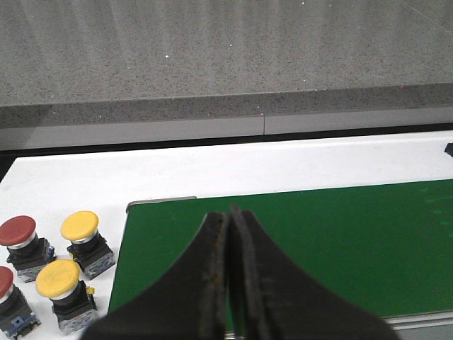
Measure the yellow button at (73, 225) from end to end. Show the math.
Physical span ≈ 3.7 cm
Edges: (61, 225), (97, 225)
Span in pixels = 97 − 61 = 36 px
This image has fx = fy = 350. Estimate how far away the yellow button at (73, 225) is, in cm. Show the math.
Distance from the camera = focal length × physical span ÷ span in pixels = 350 × 3.7 ÷ 36 = 36.0 cm
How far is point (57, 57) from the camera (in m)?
0.65
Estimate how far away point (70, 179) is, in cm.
53.3
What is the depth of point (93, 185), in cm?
52.1
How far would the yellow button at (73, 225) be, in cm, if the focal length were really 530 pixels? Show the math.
Distance from the camera = focal length × physical span ÷ span in pixels = 530 × 3.7 ÷ 36 = 54.5 cm
